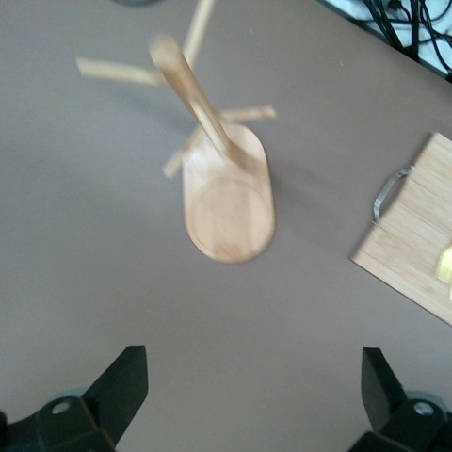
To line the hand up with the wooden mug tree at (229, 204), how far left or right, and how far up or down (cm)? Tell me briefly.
6.5cm left and 6.6cm up should do it.
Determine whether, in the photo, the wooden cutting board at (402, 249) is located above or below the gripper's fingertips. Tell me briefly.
In the photo, the wooden cutting board at (402, 249) is above the gripper's fingertips.
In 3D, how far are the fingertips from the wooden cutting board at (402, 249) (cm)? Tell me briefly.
44.5cm.
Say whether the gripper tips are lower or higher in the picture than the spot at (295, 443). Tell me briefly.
The gripper tips are higher in the picture.
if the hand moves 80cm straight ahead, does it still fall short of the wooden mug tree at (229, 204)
no
